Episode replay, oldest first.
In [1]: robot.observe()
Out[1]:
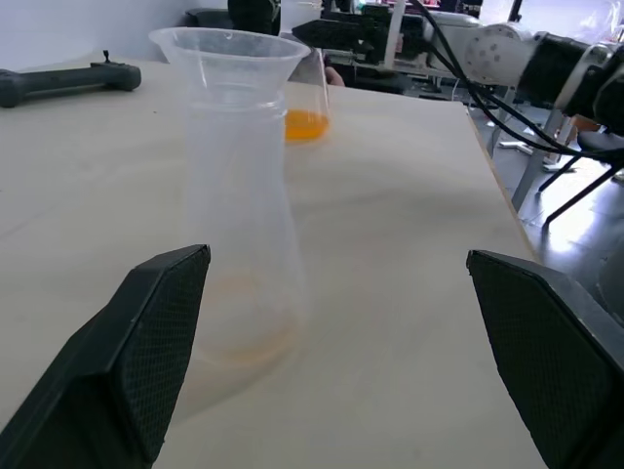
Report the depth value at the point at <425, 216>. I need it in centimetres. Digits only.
35.2

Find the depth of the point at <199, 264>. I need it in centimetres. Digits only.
9.4

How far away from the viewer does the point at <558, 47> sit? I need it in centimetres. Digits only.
33.6

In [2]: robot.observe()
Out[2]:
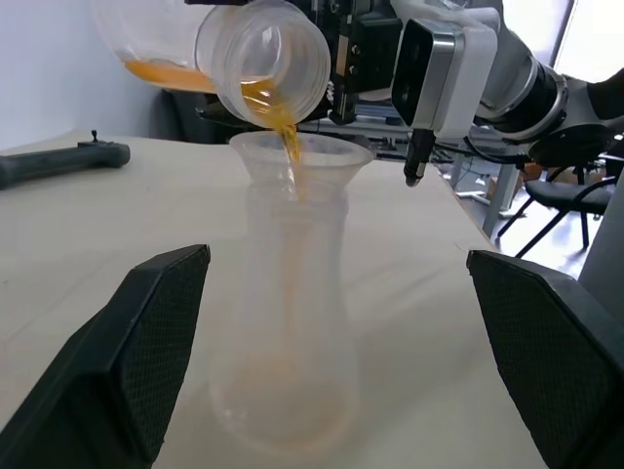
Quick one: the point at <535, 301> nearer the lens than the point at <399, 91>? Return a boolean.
true

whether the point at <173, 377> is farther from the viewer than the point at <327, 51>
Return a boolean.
false

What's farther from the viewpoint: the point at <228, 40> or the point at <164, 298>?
point at <228, 40>

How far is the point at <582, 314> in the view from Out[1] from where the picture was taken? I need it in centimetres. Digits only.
6.4

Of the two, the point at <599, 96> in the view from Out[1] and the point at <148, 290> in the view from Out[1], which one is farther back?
point at <599, 96> in the view from Out[1]

